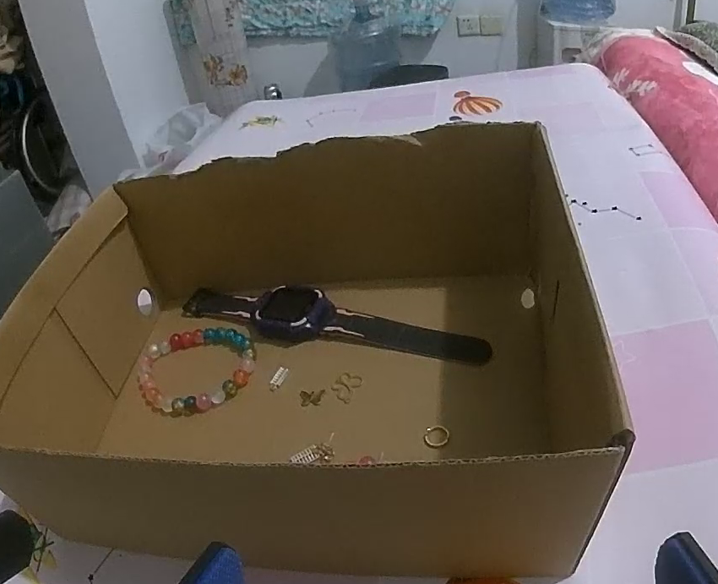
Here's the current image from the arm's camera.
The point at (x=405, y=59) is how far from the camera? ~195.0 cm
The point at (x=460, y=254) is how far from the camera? ~34.6 cm
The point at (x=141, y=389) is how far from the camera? ~33.8 cm
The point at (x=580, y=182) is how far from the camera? ~42.6 cm
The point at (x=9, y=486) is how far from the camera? ~20.7 cm
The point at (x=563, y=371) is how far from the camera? ~21.3 cm
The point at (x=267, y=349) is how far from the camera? ~34.0 cm
